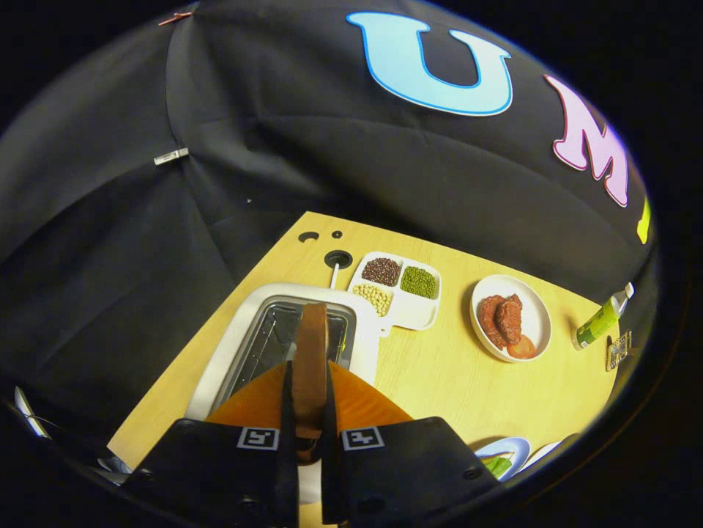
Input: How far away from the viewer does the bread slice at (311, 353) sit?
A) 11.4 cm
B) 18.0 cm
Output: A
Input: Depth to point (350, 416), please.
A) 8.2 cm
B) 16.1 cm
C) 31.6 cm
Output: A
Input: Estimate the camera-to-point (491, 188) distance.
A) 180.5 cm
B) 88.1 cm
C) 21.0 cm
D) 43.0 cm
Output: D
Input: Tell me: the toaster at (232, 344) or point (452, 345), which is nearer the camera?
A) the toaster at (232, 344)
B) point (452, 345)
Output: A
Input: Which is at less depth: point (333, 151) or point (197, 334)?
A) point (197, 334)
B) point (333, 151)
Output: A
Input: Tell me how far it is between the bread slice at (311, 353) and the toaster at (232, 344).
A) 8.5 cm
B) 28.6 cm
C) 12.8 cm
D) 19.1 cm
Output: A
